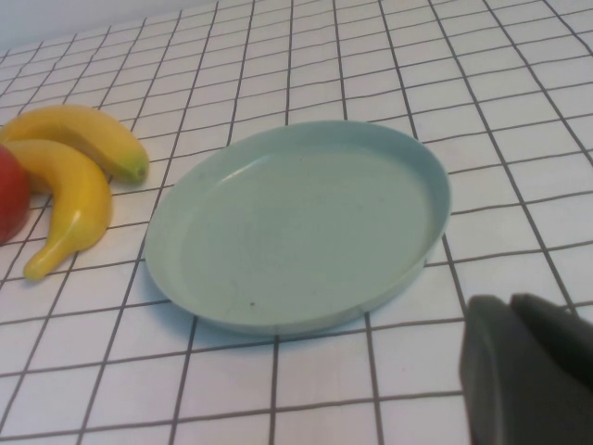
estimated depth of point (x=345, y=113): 44 centimetres
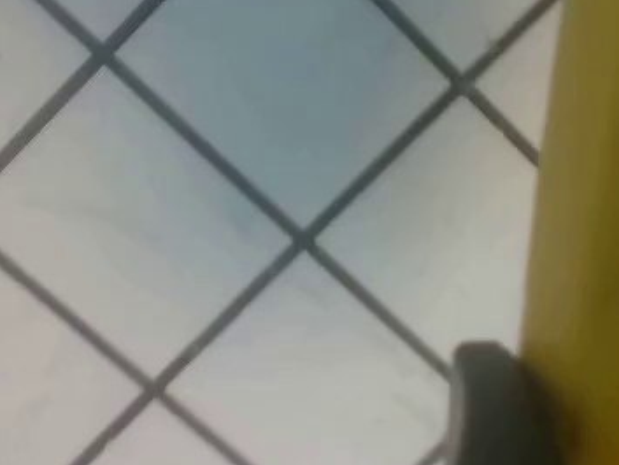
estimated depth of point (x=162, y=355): 19 centimetres
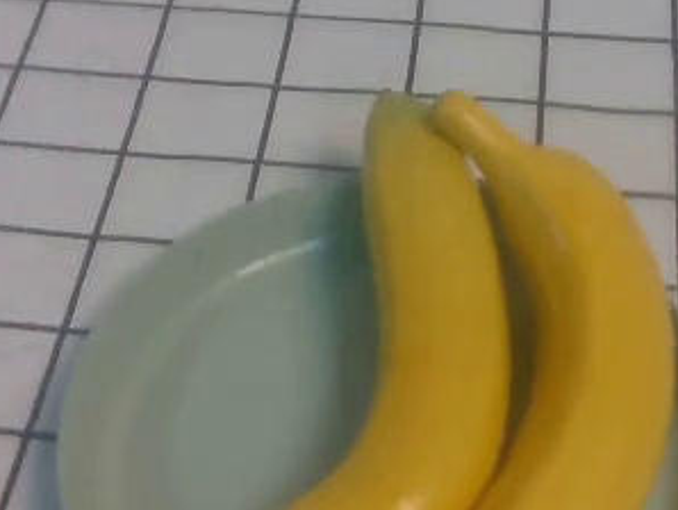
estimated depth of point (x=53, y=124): 48 centimetres
